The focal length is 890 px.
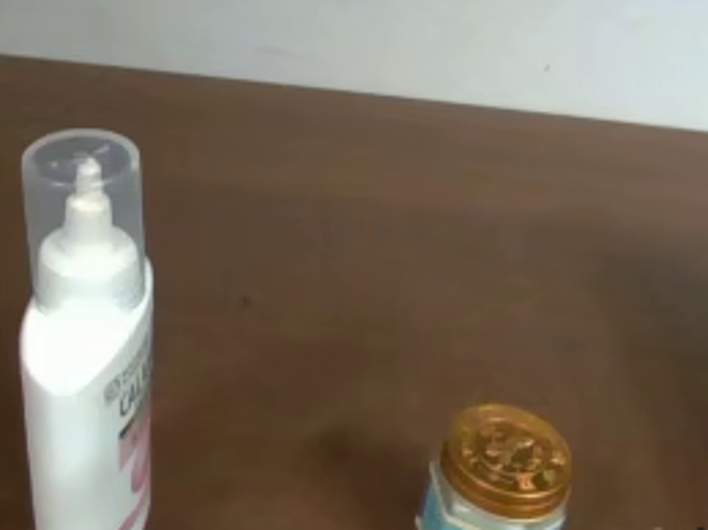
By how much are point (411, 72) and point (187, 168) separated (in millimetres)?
196

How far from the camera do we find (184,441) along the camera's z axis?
33.3cm

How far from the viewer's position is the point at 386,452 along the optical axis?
34.4 cm

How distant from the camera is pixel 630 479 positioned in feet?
1.150

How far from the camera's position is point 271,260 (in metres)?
0.438

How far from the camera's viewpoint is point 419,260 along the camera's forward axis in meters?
0.455

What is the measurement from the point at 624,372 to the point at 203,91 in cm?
33.8

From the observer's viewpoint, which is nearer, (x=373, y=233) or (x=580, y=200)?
(x=373, y=233)

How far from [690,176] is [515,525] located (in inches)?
14.70

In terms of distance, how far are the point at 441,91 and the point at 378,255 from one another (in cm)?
21.8

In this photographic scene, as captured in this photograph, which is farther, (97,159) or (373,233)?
(373,233)

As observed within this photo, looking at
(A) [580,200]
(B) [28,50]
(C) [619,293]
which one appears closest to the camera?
(C) [619,293]

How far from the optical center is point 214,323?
1.290 ft

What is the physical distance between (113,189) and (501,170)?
0.370 m

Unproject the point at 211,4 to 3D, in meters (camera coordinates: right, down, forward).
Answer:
(-0.098, -0.180, 0.595)

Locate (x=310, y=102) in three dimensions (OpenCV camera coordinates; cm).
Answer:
(-3.1, -11.2, 60.1)

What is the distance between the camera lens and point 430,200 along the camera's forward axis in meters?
0.508

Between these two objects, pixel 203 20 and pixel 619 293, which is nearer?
pixel 619 293

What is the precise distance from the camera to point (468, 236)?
0.482 m

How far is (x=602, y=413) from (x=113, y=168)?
0.243m

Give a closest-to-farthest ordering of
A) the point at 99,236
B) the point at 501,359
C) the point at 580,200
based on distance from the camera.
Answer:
the point at 99,236
the point at 501,359
the point at 580,200

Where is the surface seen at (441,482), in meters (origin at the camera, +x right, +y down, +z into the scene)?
(0.026, 0.066, 0.283)

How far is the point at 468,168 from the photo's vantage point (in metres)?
0.551
